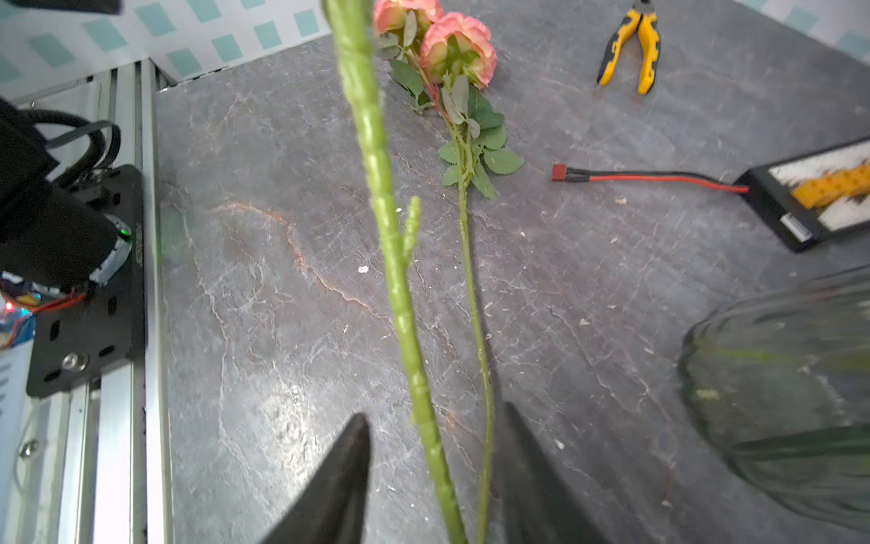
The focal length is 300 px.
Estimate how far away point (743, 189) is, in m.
0.249
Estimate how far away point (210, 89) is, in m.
0.374
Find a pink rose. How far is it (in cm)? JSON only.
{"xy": [463, 55], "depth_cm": 31.0}
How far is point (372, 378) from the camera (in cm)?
20.6
